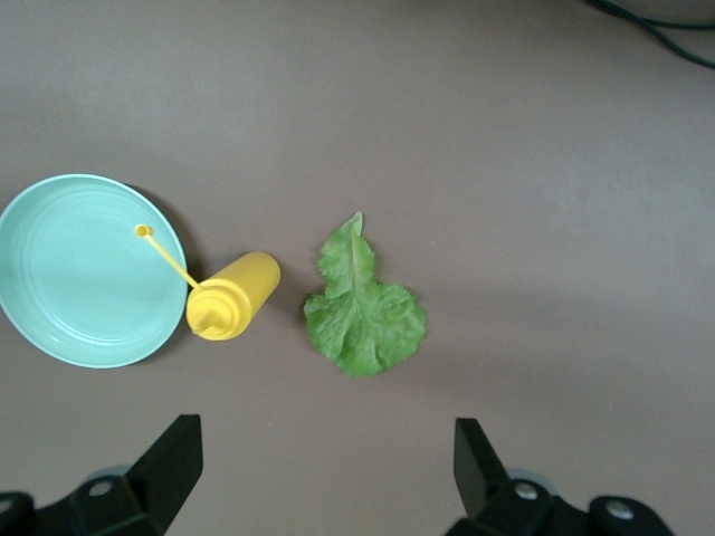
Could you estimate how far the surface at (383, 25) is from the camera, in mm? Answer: About 409 mm
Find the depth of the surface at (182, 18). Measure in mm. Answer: About 410 mm
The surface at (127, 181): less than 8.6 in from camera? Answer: No
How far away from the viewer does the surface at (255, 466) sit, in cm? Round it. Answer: About 49 cm
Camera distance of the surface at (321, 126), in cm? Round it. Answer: About 43 cm
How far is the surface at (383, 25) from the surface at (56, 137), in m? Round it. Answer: About 0.34 m
